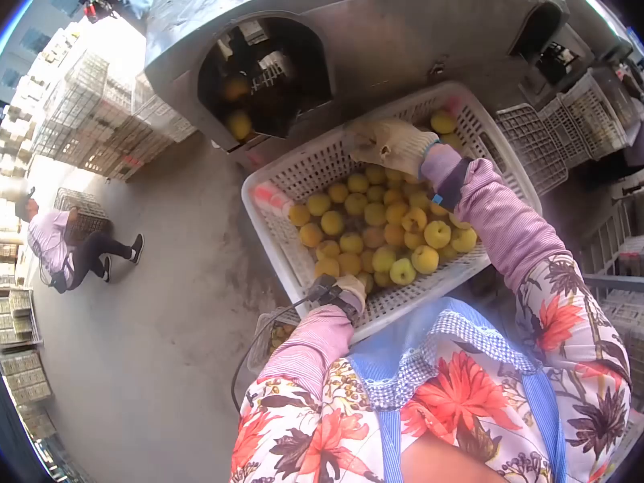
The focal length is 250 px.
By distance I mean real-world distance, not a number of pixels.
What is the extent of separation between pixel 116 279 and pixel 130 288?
213 millimetres

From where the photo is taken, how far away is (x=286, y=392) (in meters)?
0.21

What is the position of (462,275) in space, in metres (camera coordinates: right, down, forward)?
(0.244, 0.058, 0.378)

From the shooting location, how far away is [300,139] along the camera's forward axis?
44.2cm

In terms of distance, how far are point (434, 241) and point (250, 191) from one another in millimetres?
389

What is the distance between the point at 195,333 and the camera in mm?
1646

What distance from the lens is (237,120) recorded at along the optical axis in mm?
365

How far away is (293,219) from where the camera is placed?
26.27 inches

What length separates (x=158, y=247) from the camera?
5.303ft

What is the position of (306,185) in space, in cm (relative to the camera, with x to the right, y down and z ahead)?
(-3.6, -13.5, 59.1)

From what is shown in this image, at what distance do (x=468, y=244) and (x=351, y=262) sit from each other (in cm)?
29.3

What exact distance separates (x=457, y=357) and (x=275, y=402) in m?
0.18

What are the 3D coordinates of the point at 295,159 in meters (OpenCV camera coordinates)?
(-0.048, -0.152, 0.439)

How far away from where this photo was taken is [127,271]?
1738mm

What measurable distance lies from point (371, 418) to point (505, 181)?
531 millimetres

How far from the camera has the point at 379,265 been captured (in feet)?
1.89

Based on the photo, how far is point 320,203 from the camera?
2.150 feet
